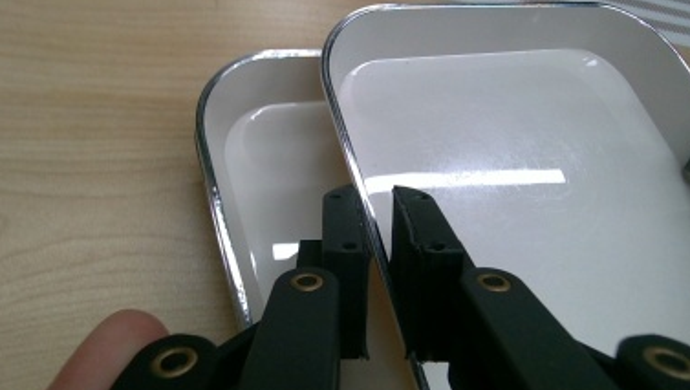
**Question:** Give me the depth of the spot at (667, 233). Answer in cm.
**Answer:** 16.3 centimeters

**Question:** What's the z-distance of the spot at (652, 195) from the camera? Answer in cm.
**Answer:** 16.8 centimeters

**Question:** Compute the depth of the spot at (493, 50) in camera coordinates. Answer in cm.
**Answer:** 18.0 centimeters

